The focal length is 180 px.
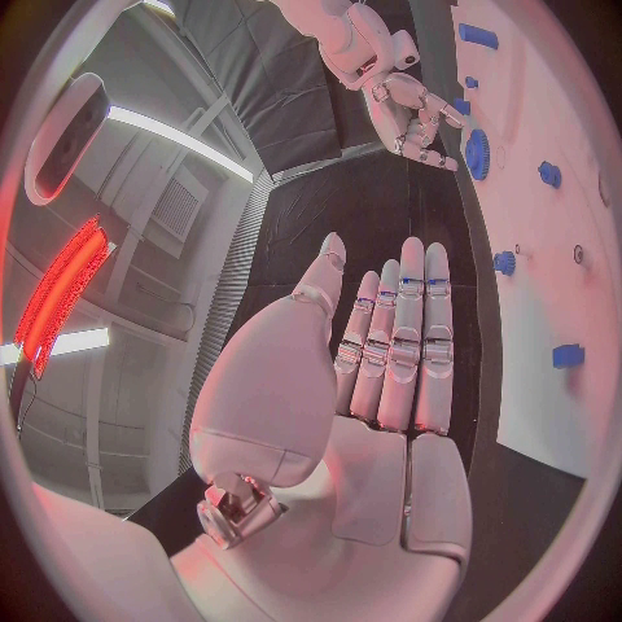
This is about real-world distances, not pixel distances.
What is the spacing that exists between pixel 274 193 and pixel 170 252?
126.2 centimetres

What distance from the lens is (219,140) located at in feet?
5.46

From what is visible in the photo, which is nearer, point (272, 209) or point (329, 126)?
point (329, 126)

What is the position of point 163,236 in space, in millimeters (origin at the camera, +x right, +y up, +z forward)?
(-1605, 666, 1405)

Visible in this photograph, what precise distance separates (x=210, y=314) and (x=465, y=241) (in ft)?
6.15

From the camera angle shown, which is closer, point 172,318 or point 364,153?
point 364,153

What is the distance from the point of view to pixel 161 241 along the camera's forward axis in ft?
4.55

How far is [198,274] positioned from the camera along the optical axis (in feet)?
5.44

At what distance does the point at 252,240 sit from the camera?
137.0 centimetres

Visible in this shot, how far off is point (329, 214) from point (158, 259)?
69.82 inches

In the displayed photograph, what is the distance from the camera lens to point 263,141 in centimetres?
102.8

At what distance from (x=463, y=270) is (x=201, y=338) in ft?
6.29

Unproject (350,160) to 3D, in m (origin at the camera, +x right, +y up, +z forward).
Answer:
(0.255, 0.844, 1.006)

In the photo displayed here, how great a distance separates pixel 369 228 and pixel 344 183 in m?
0.37

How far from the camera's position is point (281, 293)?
3.274 feet

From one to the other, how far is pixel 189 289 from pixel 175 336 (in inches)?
16.75

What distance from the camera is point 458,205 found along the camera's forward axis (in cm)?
59.2

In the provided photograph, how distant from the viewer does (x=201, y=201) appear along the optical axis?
5.612 feet

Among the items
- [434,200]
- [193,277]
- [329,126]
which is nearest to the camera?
[434,200]

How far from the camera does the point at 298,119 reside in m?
0.87

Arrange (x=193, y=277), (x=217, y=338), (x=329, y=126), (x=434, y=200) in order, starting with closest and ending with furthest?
1. (x=434, y=200)
2. (x=329, y=126)
3. (x=217, y=338)
4. (x=193, y=277)

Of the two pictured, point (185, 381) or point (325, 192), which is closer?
point (325, 192)

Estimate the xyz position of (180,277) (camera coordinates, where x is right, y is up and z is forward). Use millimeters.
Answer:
(-1434, 311, 1560)
